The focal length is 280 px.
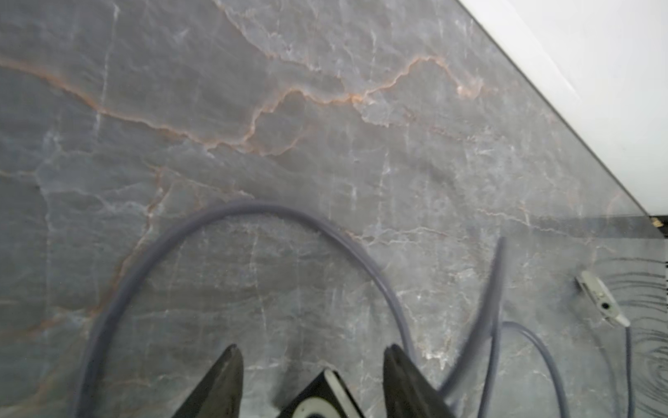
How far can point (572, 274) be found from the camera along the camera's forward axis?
0.280m

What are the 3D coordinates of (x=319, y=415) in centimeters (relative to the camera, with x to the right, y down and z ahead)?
(-0.6, 6.8, 10.1)

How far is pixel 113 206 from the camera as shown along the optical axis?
8.6 centimetres

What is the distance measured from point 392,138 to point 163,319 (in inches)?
5.30

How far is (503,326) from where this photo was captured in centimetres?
20.9

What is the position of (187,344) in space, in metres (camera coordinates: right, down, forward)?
(-0.052, 0.045, 0.097)

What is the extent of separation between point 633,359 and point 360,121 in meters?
0.443

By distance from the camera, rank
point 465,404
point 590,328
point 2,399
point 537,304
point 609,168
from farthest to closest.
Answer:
point 609,168, point 590,328, point 537,304, point 465,404, point 2,399

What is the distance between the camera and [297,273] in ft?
0.400

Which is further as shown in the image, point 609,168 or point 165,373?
point 609,168

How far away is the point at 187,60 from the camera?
0.330 ft

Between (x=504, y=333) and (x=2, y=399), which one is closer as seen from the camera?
(x=2, y=399)

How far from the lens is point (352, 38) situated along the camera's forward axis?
0.482 feet

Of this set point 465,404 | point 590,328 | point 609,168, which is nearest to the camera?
point 465,404

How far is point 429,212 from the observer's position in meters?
0.173

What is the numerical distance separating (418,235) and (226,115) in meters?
0.120

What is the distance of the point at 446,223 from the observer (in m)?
0.181

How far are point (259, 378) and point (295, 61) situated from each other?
0.129 m

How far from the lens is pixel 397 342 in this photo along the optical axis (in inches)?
6.01

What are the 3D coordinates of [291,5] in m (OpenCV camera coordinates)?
(-0.020, -0.091, 0.127)

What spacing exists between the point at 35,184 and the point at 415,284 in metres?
0.167

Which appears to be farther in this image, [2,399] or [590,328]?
[590,328]

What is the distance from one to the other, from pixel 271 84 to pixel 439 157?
114 mm
